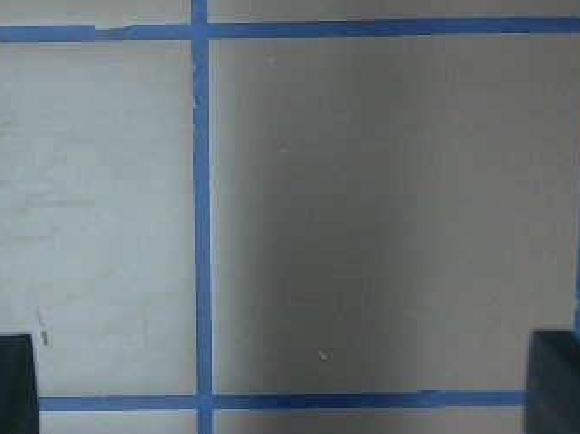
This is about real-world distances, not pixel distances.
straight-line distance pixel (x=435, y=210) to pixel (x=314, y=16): 14.2cm.
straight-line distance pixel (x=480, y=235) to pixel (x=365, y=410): 13.6cm.
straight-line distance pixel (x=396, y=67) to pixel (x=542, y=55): 8.7cm.
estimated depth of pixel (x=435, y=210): 52.2cm.
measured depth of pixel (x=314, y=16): 48.8cm.
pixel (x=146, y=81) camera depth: 49.1cm.
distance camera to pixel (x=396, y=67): 49.9cm.
